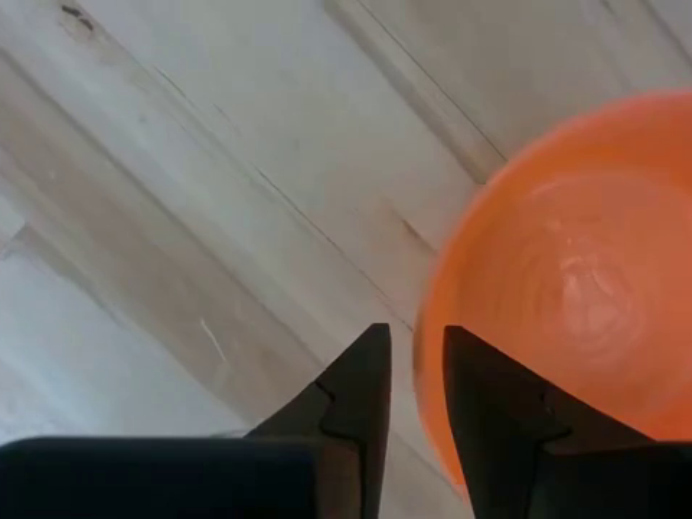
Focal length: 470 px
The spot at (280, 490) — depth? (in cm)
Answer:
3.6cm
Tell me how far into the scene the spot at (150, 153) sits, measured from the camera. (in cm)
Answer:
15.4cm
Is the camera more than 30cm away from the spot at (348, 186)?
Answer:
No
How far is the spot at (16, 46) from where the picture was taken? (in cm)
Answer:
15.1cm
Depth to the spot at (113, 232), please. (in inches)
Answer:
6.2in
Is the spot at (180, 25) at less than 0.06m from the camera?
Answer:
No
